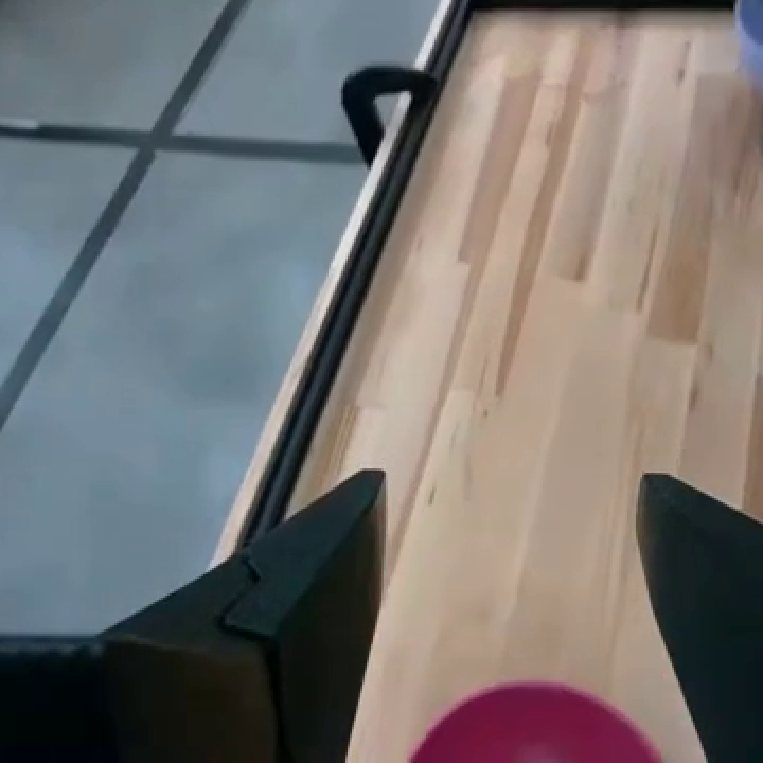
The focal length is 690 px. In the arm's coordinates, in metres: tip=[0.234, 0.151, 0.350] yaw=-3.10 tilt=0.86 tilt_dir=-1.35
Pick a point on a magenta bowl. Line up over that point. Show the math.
Magenta bowl: pixel (539, 728)
Where the gripper would land: (604, 691)
Offset right in the picture: about -0.036 m
Offset up in the picture: about -0.022 m
Picture right, in the arm's axes = (cos(yaw), sin(yaw)) = (cos(-3.10), sin(-3.10)) = (-0.999, -0.042)
Picture up, in the arm's axes = (-sin(yaw), cos(yaw)) = (0.042, -0.999)
Move = offset right * picture right + offset up * picture up = -0.036 * (-0.999, -0.042) + (-0.022) * (0.042, -0.999) = (0.035, 0.023) m
Target = tip + move = (0.234, 0.151) + (0.035, 0.023) = (0.269, 0.174) m
Distance to move = sqrt(0.035^2 + 0.023^2) = 0.042 m
Lined up already (within 0.02 m)? 0.042 >= 0.02, so no
